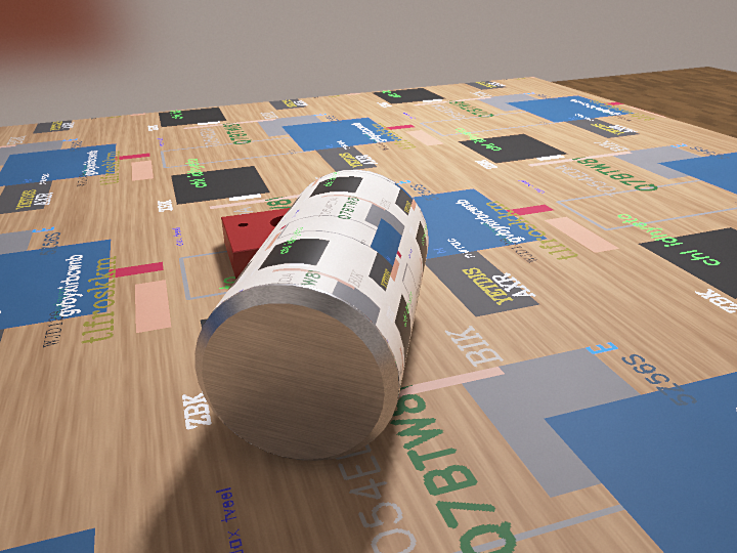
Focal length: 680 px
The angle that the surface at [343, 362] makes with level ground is 90°.
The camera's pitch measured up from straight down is 64°.
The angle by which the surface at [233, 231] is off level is 0°.
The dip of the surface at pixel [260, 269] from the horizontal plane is 23°.
